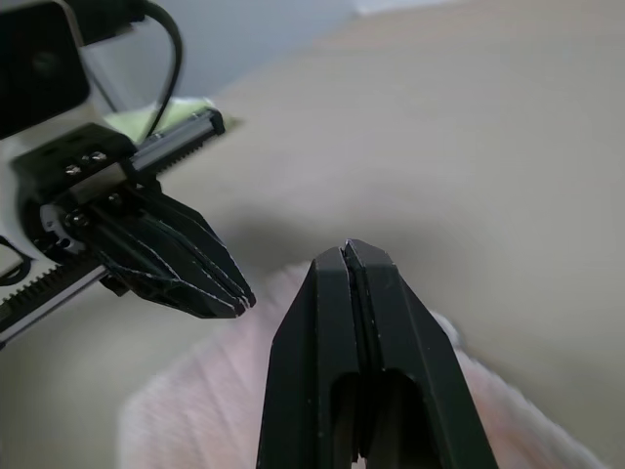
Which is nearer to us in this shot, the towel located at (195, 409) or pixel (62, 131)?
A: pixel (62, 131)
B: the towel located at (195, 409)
A: pixel (62, 131)
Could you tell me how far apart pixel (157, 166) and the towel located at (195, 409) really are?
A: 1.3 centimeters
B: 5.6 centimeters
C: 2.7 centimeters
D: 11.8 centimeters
D: 11.8 centimeters
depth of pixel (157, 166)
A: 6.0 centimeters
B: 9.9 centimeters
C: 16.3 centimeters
C: 16.3 centimeters
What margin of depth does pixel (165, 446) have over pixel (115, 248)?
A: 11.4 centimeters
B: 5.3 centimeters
B: 5.3 centimeters
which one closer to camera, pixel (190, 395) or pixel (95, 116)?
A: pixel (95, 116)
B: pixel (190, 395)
A: pixel (95, 116)
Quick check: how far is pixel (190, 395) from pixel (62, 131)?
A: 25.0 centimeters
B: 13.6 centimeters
B: 13.6 centimeters
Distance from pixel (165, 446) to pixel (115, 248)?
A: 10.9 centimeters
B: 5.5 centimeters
A: 10.9 centimeters
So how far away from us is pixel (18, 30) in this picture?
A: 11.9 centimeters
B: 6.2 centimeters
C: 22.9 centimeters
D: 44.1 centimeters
A: 11.9 centimeters
